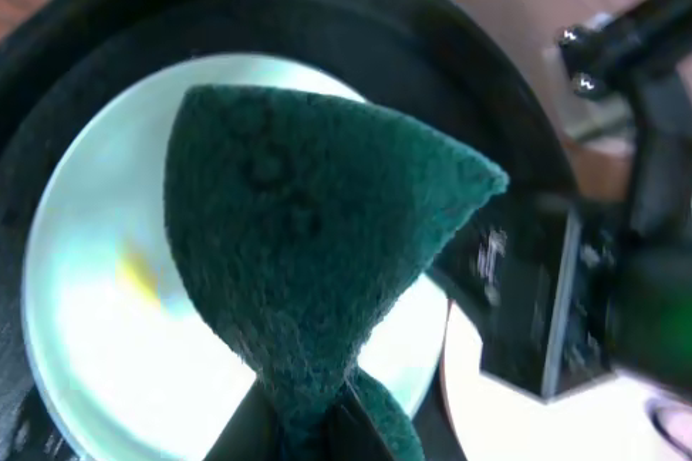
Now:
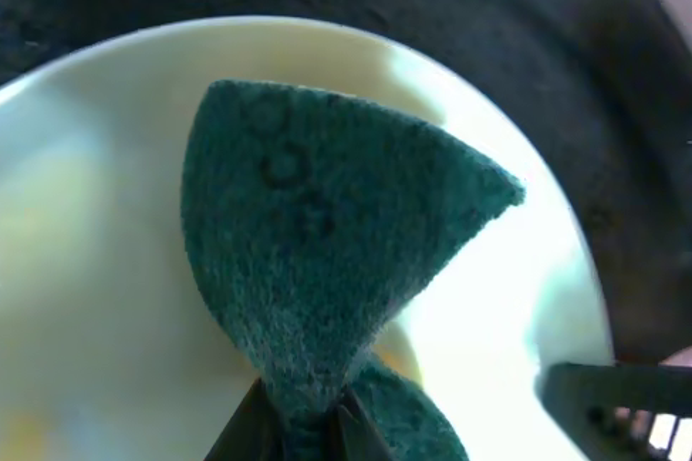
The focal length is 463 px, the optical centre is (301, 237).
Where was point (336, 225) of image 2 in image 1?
moved
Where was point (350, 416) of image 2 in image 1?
on the gripper
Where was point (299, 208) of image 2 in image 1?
moved
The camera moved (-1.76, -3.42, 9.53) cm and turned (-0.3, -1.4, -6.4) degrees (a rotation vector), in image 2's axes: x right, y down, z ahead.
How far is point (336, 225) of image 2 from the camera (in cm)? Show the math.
In image 1: it moved, so can't triangulate
Depth: about 7.4 cm
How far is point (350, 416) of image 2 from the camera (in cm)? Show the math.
In image 1: it moves with the camera, so can't triangulate
Depth: about 7.4 cm
